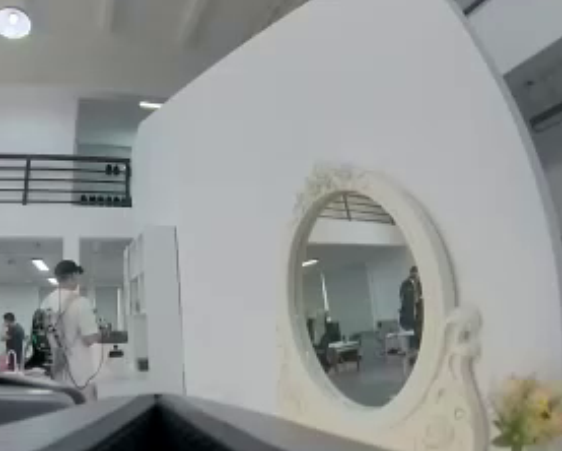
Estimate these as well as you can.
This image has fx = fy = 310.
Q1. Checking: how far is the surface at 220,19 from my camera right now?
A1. ~480.5 cm.

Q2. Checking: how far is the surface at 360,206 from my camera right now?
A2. ~86.8 cm.

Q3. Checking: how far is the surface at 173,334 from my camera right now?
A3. ~197.8 cm.

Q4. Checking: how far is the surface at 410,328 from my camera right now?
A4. ~72.0 cm.

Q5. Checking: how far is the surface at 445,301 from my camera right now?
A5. ~62.0 cm.

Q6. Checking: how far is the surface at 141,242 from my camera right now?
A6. ~215.2 cm.

